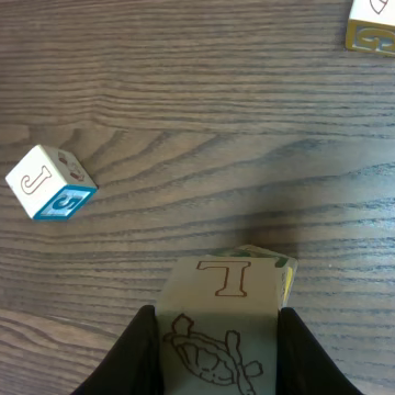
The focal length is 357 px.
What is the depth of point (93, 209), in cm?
21.8
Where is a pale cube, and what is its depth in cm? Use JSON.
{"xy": [221, 297], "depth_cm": 8.7}
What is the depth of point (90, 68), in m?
0.22
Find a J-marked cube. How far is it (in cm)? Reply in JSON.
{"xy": [51, 182], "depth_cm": 19.0}
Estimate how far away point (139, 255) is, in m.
0.21
